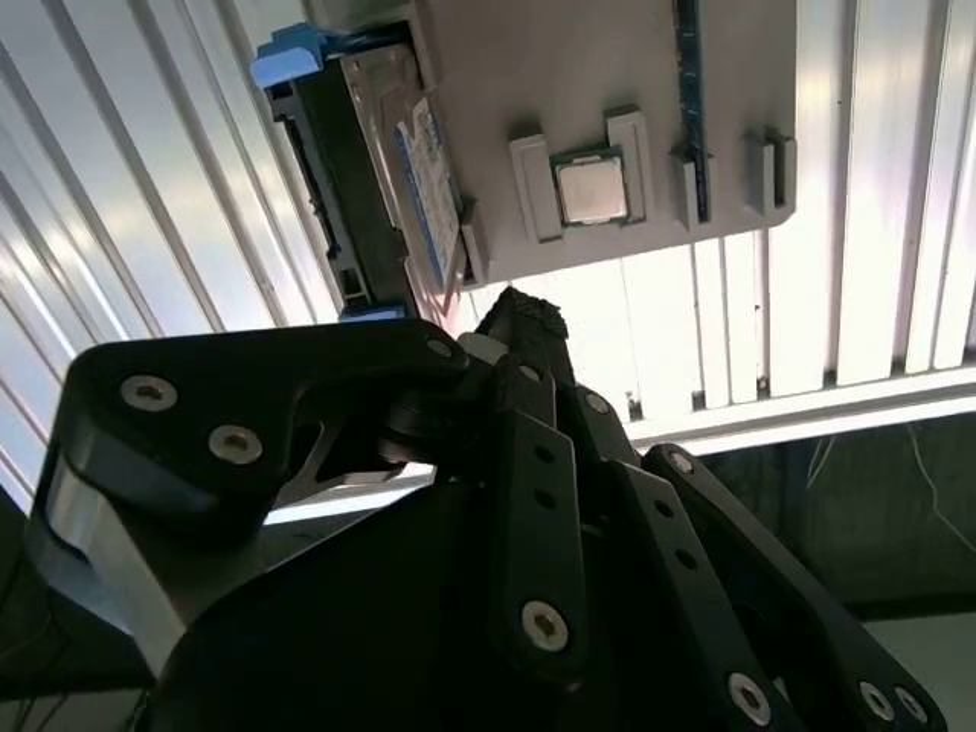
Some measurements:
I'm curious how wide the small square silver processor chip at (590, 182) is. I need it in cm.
3.2 cm
